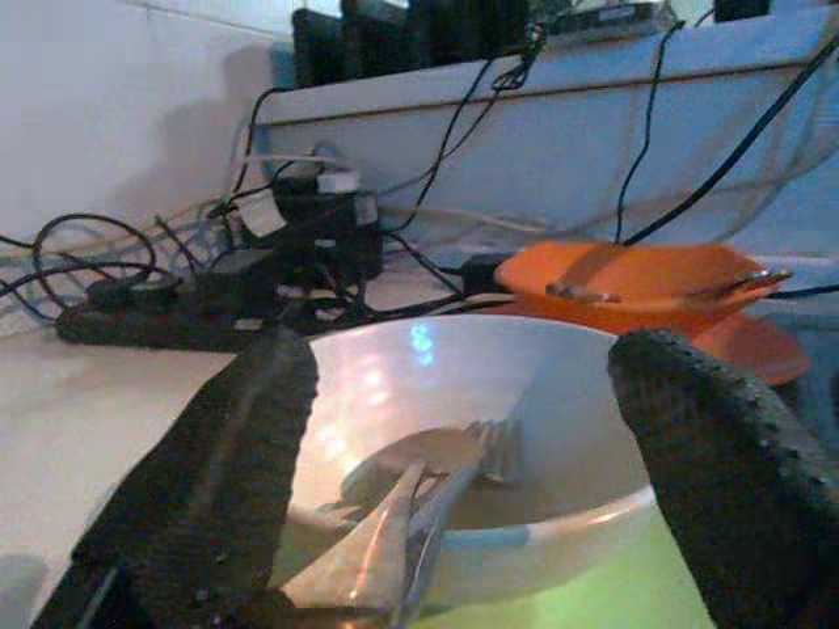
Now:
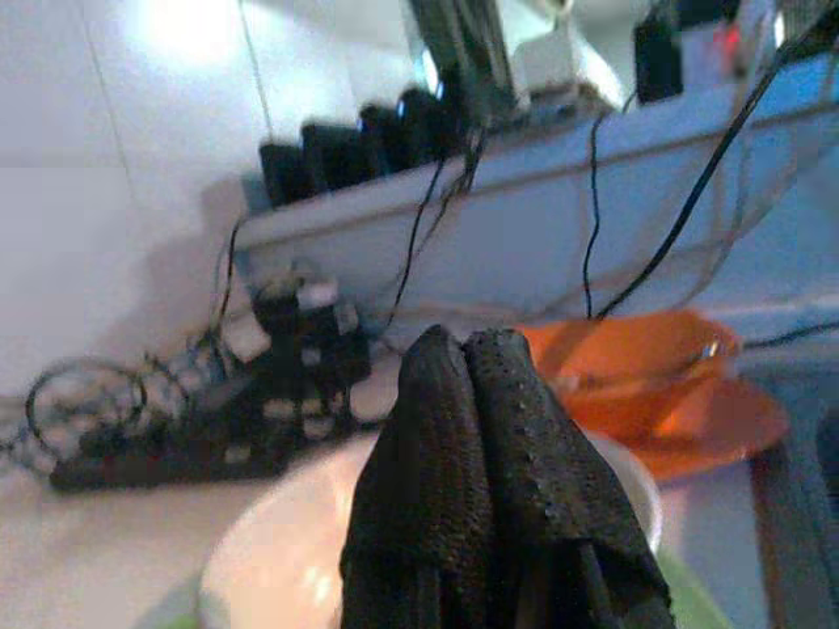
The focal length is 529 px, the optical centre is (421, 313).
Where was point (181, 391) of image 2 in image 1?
[189, 260]
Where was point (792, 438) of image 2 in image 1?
[809, 383]
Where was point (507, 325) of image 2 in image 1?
[532, 240]
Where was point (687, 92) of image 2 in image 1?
[773, 12]
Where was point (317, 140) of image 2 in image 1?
[357, 18]
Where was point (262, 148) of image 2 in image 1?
[295, 18]
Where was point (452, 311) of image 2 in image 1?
[475, 220]
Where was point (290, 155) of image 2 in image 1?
[325, 30]
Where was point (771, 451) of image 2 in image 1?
[786, 389]
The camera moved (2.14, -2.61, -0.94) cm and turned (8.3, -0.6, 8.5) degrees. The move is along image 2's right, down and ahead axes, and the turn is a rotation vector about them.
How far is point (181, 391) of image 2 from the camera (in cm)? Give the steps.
Same point in image 1: (189, 260)
Lens distortion: small
Corrected for the turn = (189, 260) rotated by (-8.3, 0.6, -8.5) degrees = (196, 371)
Disparity in y = 371 − 391 = -20 px
Pixels from centre = 371 − 313 = 58 px
Depth = (focal length × move down − pixels from centre × move ahead) ÷ disparity = (529 × (-2.61) − 58 × (-0.94)) ÷ (-20) = (-1380.69 − (-54.52)) ÷ (-20) = -1326.17 ÷ (-20) = 66.3 cm
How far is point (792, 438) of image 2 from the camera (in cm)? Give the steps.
Same point in image 1: (809, 383)
Lens distortion: small
Corrected for the turn = (809, 383) rotated by (-8.3, 0.6, -8.5) degrees = (838, 402)
Disparity in x = 838 − 792 = 46 px
Pixels from centre = 838 − 421 = 417 px
Depth = (focal length × move right − pixels from centre × move ahead) ÷ disparity = (529 × 2.14 − 417 × (-0.94)) ÷ 46 = (1132.06 − (-391.98)) ÷ 46 = 1524.04 ÷ 46 = 33.1 cm
